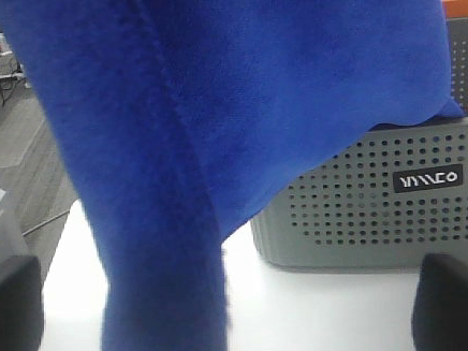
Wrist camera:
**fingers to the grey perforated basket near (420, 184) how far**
It measures 32.1 cm.

